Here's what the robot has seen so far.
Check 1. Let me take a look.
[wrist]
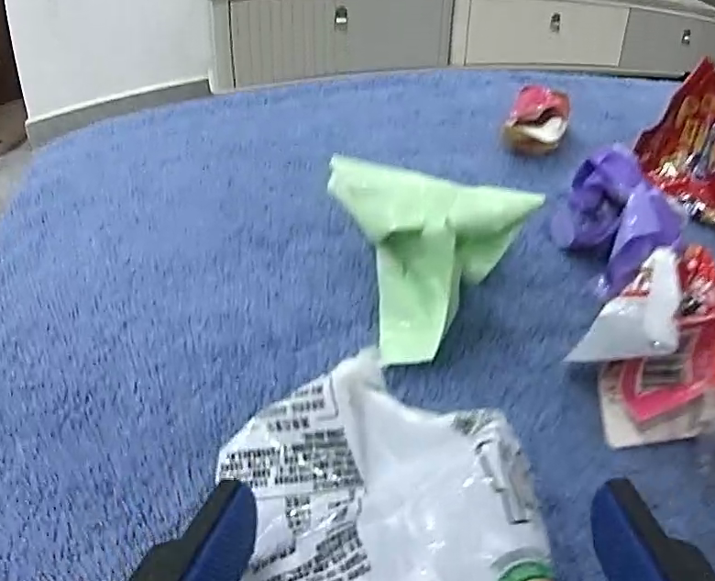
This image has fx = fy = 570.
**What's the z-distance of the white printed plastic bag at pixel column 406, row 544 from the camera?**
10.4 centimeters

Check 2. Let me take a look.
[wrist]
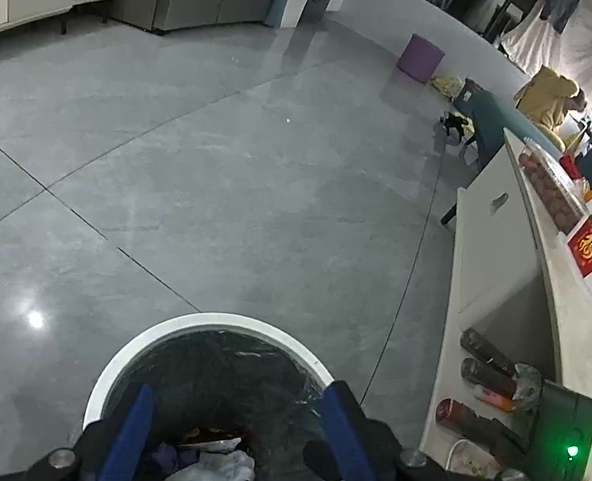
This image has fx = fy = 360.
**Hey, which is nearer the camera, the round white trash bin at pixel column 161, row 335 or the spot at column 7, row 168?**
The round white trash bin at pixel column 161, row 335

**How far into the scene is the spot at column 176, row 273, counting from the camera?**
65.9 centimeters

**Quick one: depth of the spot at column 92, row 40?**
121.0 centimeters

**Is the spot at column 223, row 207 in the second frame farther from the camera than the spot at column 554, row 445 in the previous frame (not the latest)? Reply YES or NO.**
YES

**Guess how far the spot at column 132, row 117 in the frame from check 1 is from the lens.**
37.4 centimeters

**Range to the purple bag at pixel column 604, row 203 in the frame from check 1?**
21.9 centimeters

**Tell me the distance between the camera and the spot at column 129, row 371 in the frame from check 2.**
27.9 centimeters

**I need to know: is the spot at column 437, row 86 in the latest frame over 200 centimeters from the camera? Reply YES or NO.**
YES

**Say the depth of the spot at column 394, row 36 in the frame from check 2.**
306.0 centimeters

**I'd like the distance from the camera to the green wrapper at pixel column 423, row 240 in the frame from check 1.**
19.3 centimeters

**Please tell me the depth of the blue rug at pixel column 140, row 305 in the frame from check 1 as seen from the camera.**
21.7 centimeters

